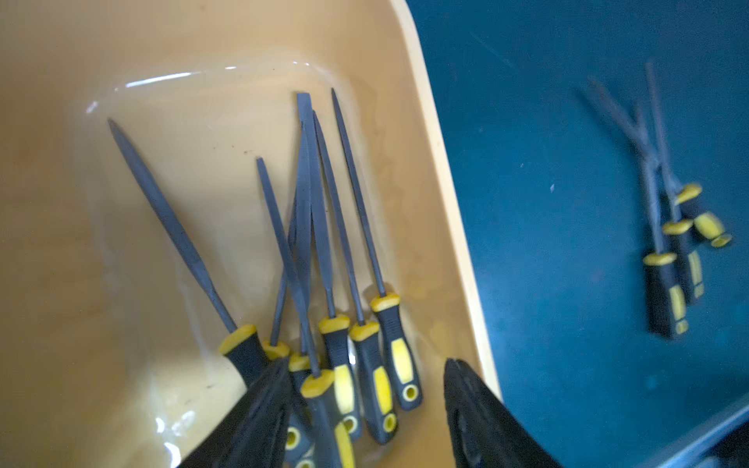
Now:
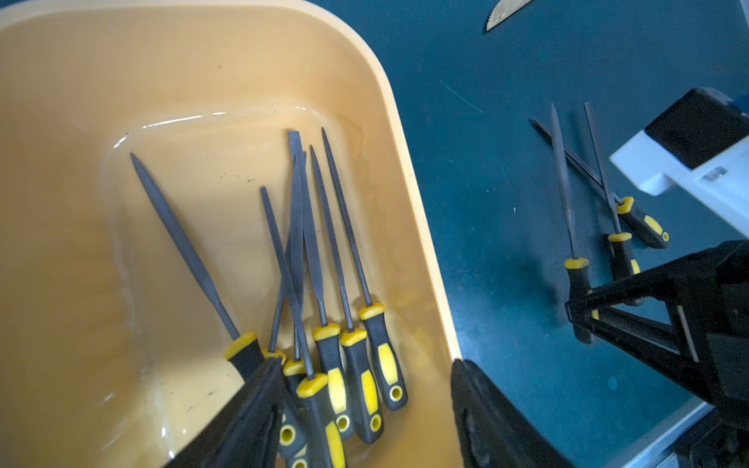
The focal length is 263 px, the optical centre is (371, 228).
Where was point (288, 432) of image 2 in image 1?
[292, 435]
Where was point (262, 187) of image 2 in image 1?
[259, 159]
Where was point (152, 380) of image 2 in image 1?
[145, 372]
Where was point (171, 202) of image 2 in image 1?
[157, 176]
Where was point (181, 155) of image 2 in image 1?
[166, 121]
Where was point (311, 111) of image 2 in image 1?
[317, 68]
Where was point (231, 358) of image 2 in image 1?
[227, 353]
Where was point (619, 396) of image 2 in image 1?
[657, 396]
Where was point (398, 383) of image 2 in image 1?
[413, 381]
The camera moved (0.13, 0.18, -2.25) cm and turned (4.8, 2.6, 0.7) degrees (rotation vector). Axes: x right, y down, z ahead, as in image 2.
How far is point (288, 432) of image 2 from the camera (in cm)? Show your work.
Match in image 1: (292, 435)
Lens distortion: small, but non-square pixels can throw off triangulation
Depth ≈ 13.6 cm
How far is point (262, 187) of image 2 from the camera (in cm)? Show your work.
Match in image 1: (259, 159)
Lens distortion: small
With the camera's turn undone = (259, 159) rotated by (-4.8, -2.6, -0.7) degrees = (246, 182)
Parallax in x = 246 - 262 = -16 px
Pixels from centre = 246 - 371 = -125 px
Depth = (focal length × move right - pixels from centre × move ahead) / parallax = (263 × 0.13 - (-125) × (-2.25)) / (-16) = (34.19 - 281.25) / (-16) = -247.06 / (-16) = 15.4 cm
